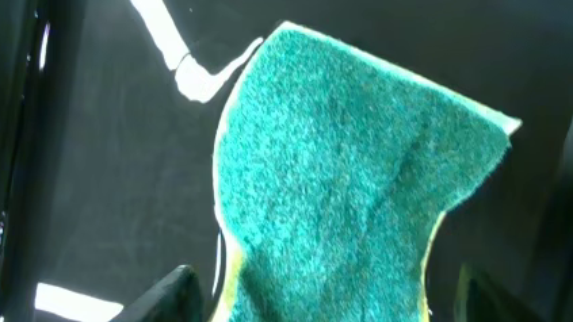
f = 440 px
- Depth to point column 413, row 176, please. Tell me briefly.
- The estimated depth of point column 413, row 176 from the camera is 0.094 meters.
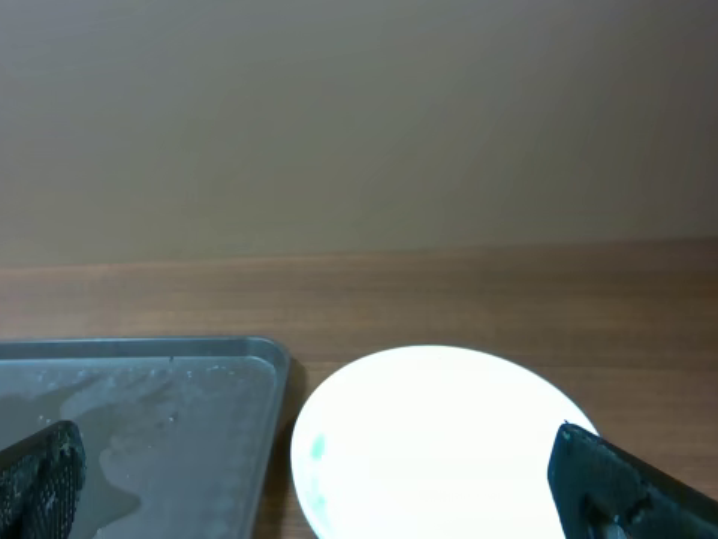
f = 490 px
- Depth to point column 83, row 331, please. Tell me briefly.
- The estimated depth of point column 83, row 331 from the camera is 0.487 meters.
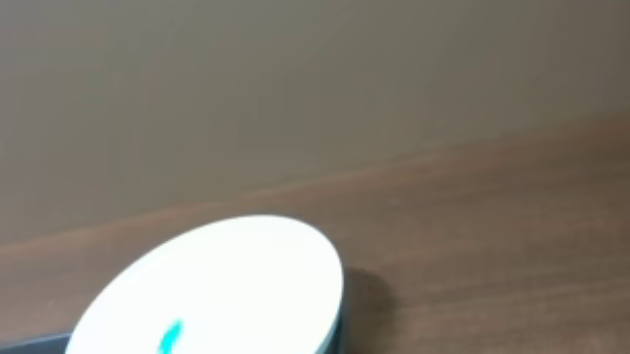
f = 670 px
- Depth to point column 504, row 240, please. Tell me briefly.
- The estimated depth of point column 504, row 240 from the camera is 0.452 meters.
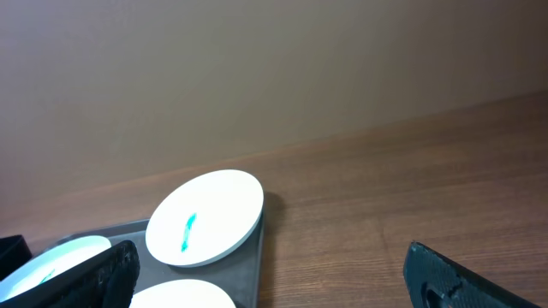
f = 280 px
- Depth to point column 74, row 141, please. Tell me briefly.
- The estimated depth of point column 74, row 141 from the camera is 0.651 meters.
